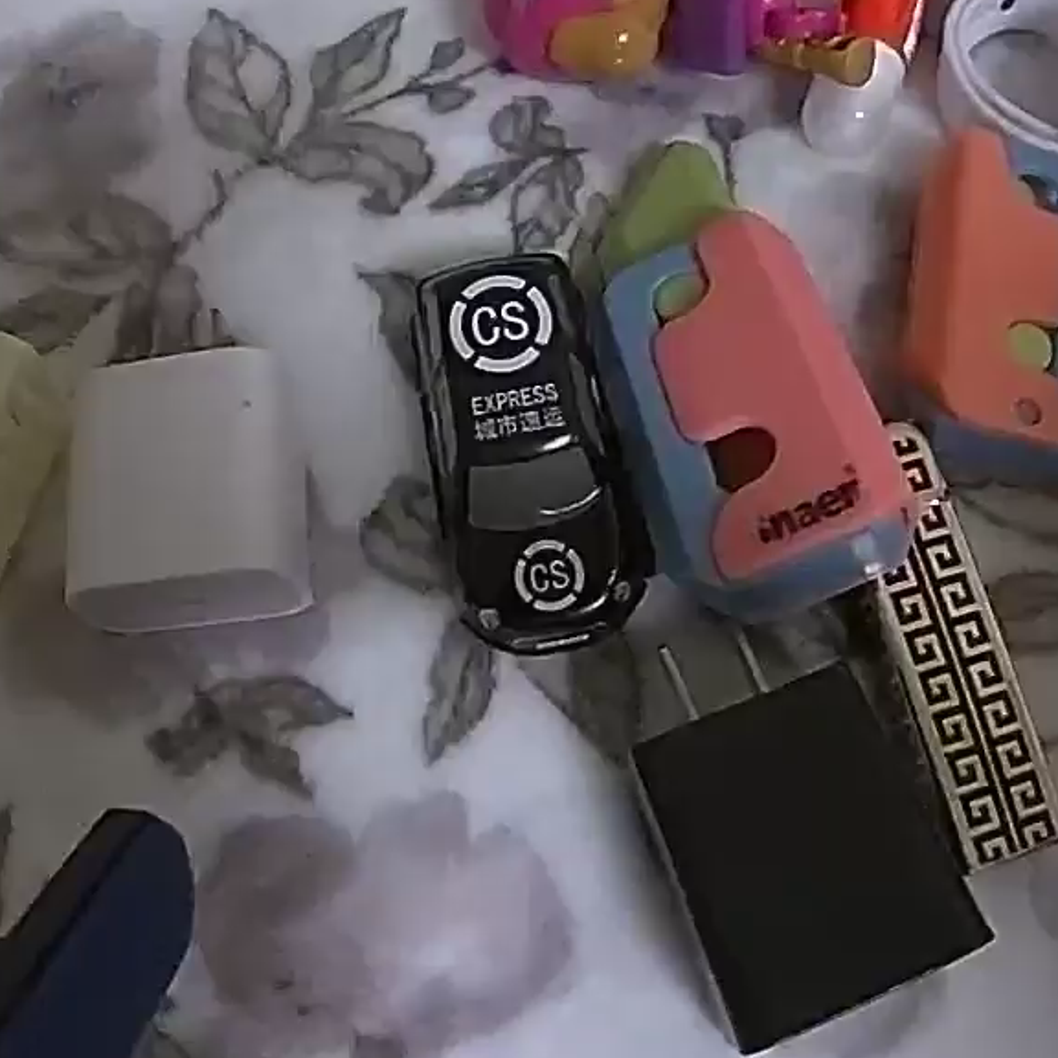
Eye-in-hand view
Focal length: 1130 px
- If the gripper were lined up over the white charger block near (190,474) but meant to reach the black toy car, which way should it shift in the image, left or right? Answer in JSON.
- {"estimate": "right"}
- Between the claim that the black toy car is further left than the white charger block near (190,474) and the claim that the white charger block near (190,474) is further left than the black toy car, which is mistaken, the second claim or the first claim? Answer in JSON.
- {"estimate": "the first claim"}
